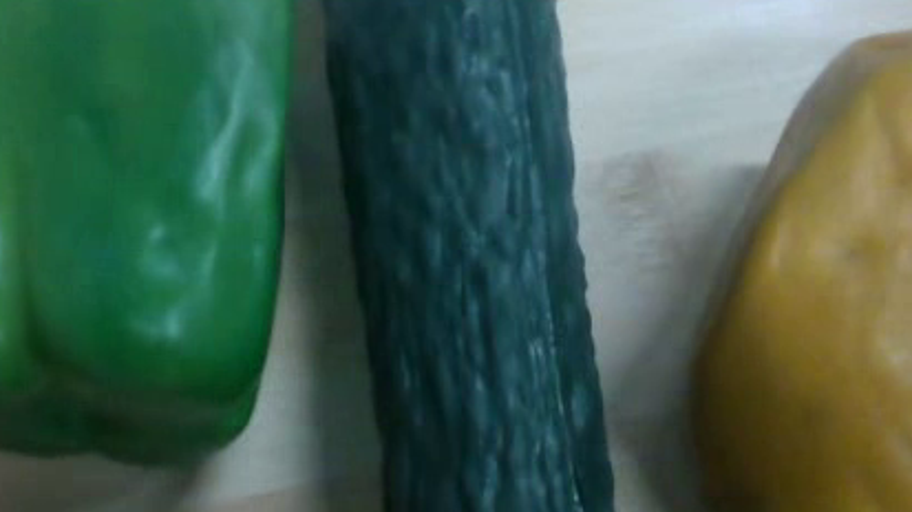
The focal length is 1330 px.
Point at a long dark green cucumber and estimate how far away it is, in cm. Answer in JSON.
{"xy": [471, 336], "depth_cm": 16.7}
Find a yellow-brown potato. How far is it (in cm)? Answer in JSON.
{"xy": [871, 336], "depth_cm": 17.6}
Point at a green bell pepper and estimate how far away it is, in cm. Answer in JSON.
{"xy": [65, 164], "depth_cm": 17.6}
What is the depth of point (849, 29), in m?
0.240
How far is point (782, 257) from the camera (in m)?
0.181
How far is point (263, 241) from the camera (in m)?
0.181
